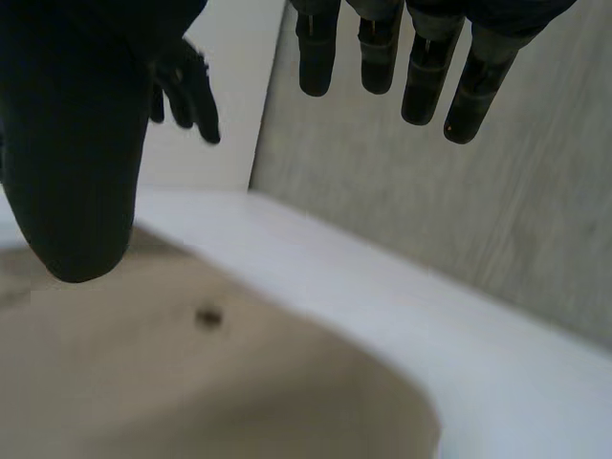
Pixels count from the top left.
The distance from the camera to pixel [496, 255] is 56.7 cm.
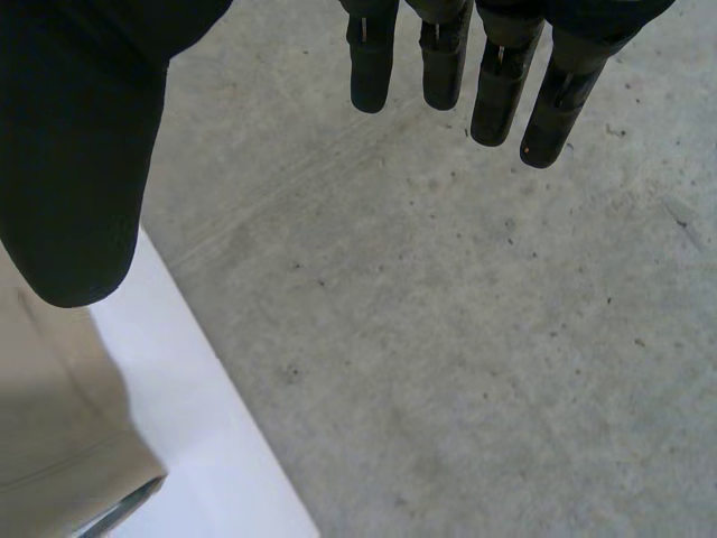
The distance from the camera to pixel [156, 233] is 59.8 cm.
